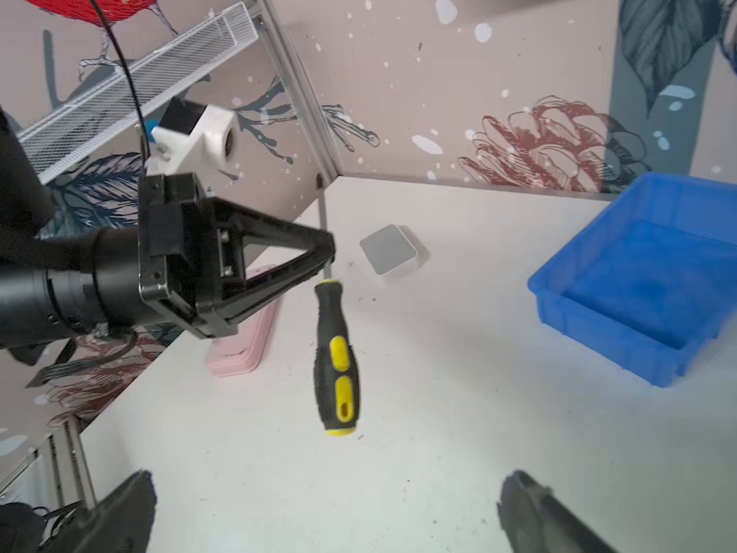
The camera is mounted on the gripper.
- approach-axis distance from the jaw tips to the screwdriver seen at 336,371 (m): 0.092
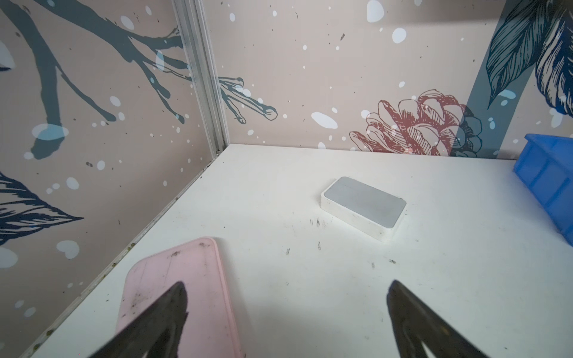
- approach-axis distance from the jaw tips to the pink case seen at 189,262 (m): 0.083
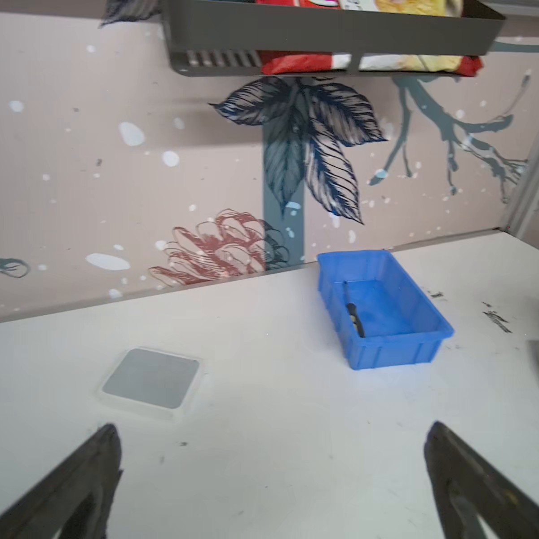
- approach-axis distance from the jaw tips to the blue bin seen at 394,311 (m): 0.343
